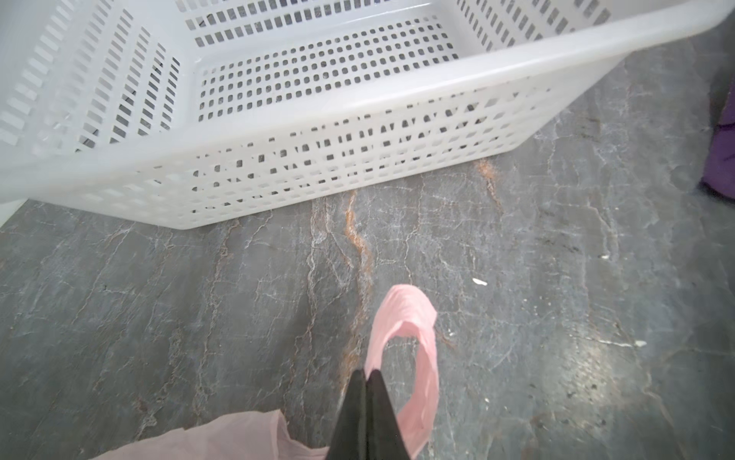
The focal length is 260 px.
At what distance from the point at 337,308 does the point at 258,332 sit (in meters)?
0.053

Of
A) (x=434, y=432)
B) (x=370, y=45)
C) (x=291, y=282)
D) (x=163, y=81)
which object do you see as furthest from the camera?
(x=370, y=45)

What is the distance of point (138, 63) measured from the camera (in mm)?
214

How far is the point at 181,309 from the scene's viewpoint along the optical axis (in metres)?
0.178

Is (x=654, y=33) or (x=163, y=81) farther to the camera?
(x=163, y=81)

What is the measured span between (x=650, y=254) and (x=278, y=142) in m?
0.234

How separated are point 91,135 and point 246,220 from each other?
0.103m

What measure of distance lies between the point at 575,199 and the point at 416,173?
0.114m

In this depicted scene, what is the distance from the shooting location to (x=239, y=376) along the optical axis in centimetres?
15.8

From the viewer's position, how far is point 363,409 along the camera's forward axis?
72 mm

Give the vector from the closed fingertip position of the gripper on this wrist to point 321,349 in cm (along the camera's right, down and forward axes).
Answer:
(-2.7, 1.8, 6.5)

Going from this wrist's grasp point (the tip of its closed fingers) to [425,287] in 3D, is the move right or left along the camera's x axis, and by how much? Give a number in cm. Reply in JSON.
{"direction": "right", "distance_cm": 4.0}

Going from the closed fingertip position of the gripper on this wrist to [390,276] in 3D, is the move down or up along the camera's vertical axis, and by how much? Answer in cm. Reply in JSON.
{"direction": "up", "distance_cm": 2.2}

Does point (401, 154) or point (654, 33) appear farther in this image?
point (401, 154)

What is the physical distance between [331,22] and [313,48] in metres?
0.032

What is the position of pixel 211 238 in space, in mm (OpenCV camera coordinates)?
(-117, 4, 197)

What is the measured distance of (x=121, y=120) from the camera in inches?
7.58

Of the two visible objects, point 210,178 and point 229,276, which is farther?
point 229,276

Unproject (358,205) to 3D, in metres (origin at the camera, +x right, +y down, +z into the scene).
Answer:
(-0.005, -0.019, 0.197)

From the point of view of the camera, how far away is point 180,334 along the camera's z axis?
0.171 meters

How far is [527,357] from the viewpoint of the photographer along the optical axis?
0.149 m

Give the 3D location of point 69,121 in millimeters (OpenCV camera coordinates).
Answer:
(-180, -63, 156)

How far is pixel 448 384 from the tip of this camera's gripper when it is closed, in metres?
0.077

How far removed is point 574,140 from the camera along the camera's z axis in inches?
7.98

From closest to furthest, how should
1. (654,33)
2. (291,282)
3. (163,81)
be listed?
(654,33) < (291,282) < (163,81)

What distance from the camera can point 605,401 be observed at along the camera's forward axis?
0.138 meters

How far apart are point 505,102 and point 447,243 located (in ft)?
0.284
